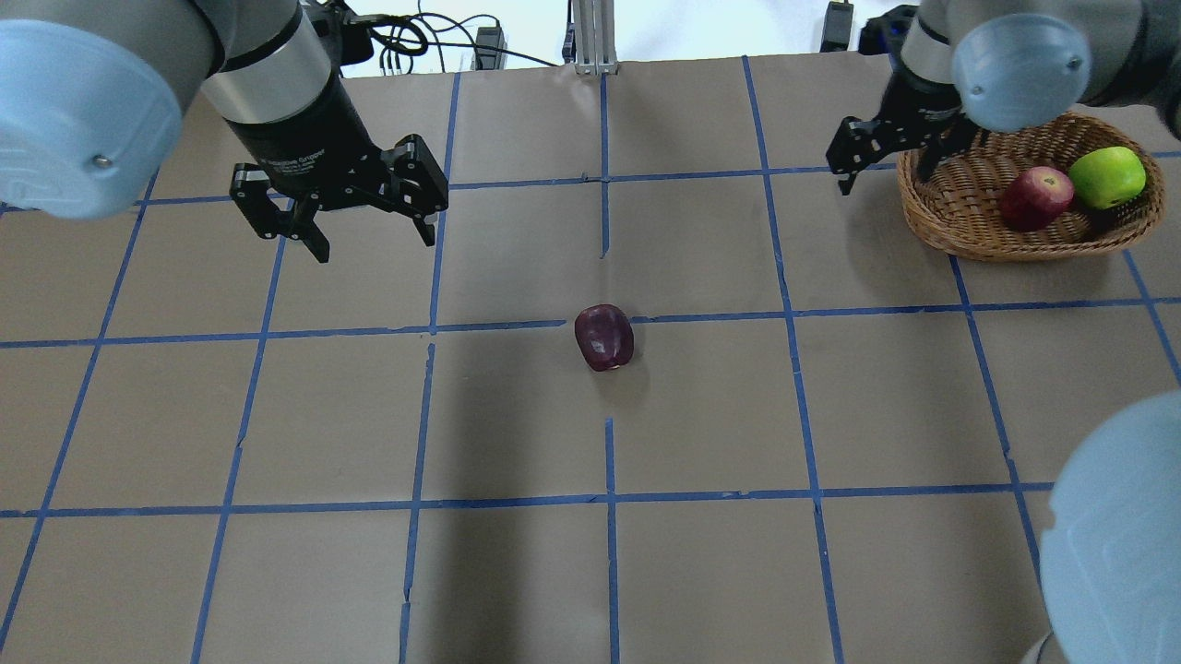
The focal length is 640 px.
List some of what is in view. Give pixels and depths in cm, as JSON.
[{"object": "dark red apple", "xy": [603, 333], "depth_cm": 80.2}, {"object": "aluminium frame post", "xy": [595, 36], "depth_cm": 99.5}, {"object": "black power adapter", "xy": [836, 35], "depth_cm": 115.3}]
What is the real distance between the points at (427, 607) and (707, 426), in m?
0.396
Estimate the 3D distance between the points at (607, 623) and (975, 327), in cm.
60.7
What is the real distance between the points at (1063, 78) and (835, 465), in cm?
49.0
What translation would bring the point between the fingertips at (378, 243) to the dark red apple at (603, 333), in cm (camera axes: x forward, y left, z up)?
25.0, -19.7, -7.7
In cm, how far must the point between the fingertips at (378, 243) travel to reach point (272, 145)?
16.0
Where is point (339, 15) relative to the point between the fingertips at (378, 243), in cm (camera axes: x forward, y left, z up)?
-10.3, -0.7, 14.5
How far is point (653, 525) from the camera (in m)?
0.770
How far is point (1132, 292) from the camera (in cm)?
86.2
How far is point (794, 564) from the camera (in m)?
0.743
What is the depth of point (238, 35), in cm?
33.6
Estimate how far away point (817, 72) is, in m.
1.044
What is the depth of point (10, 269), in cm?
98.3
